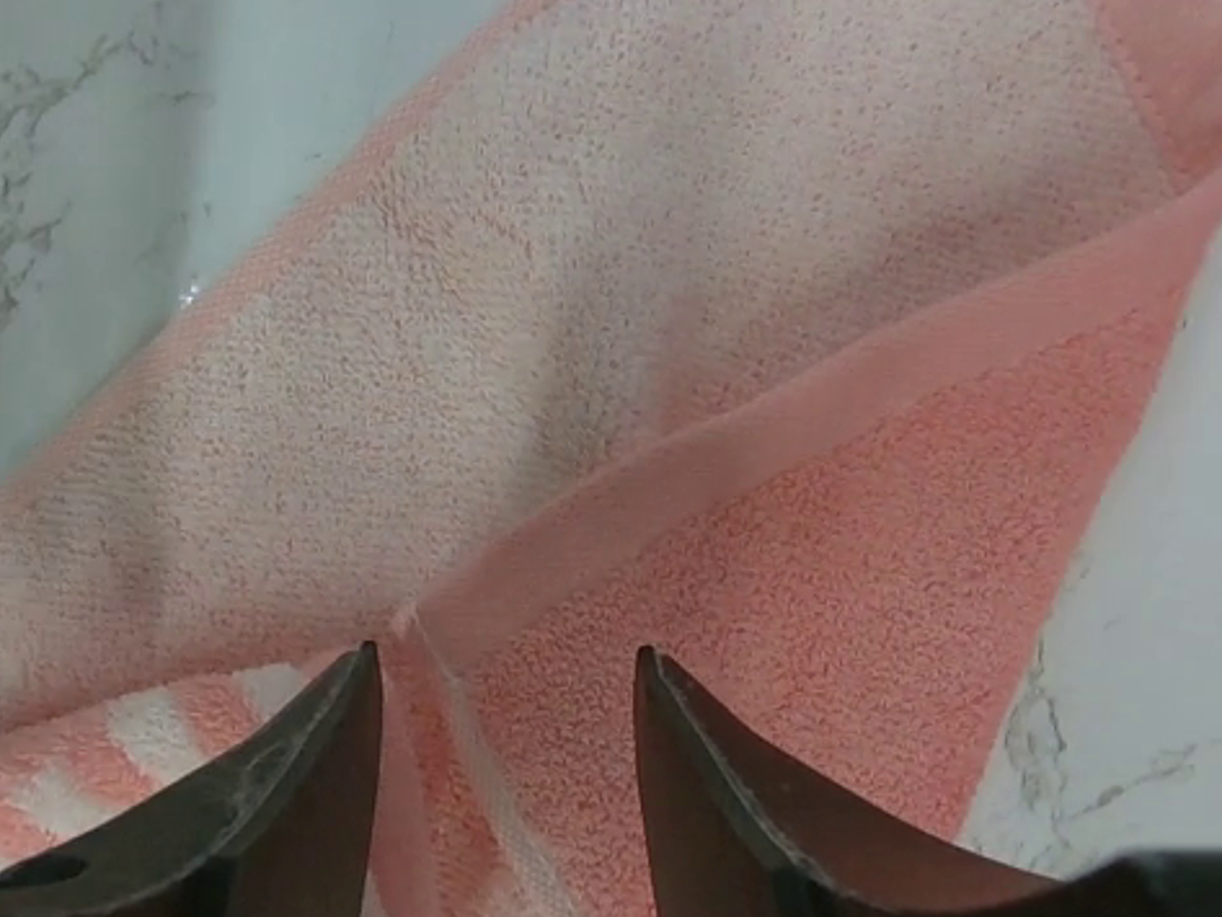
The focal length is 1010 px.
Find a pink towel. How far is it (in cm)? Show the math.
Position in the image: (724, 329)
Edges: (275, 235), (959, 815)
Size in pixels = √((959 - 275)² + (815 - 235)²) = 897 px
True size ≈ 15.6 cm
Depth = focal length × true size / size in pixels = 1010 × 15.6 / 897 = 17.6 cm
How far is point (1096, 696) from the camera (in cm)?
18.5
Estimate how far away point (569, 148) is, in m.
0.17
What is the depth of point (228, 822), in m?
0.09
